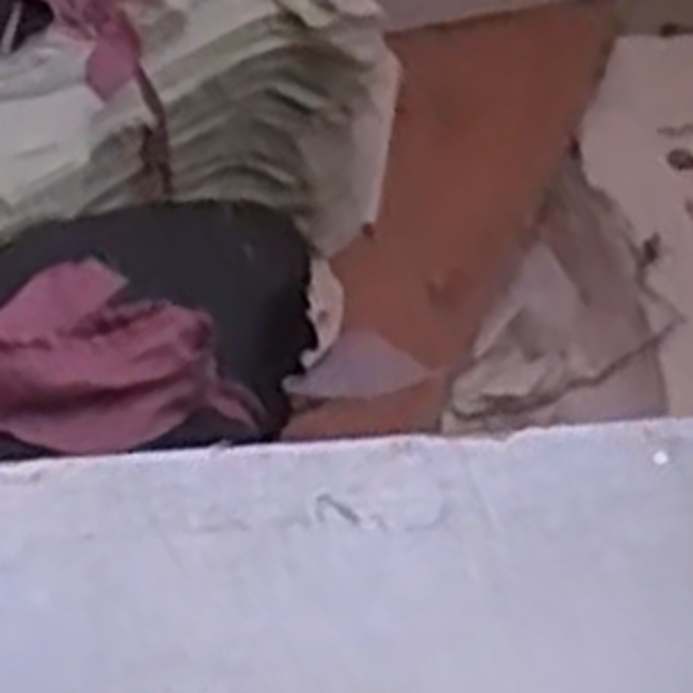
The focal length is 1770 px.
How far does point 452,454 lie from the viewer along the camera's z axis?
0.48 meters

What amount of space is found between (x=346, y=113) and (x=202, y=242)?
210mm

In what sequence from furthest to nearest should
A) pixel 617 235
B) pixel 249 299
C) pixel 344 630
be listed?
pixel 617 235, pixel 249 299, pixel 344 630

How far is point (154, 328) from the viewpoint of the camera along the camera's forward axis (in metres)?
0.79

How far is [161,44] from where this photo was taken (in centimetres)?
99.2

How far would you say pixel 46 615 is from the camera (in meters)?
0.44

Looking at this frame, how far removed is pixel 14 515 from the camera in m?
0.46

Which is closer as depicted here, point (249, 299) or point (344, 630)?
point (344, 630)

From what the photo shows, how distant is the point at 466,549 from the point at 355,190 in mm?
674

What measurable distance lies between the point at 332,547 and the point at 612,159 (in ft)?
2.62

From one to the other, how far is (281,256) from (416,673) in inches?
18.65

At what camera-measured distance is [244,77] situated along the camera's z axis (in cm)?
101.2

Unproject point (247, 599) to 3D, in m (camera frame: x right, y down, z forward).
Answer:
(-0.025, 0.063, 0.447)

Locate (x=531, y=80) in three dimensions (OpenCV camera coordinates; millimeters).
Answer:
(132, -190, 1267)

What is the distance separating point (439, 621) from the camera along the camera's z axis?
0.45 meters

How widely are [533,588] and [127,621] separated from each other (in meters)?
0.10

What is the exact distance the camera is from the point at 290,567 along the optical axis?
0.46 meters

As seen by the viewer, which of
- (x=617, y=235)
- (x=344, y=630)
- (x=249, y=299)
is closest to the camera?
(x=344, y=630)

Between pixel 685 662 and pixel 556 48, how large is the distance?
2.981 feet

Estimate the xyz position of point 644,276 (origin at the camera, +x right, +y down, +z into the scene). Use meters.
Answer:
(0.186, -0.045, 1.132)

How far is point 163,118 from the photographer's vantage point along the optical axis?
993 millimetres
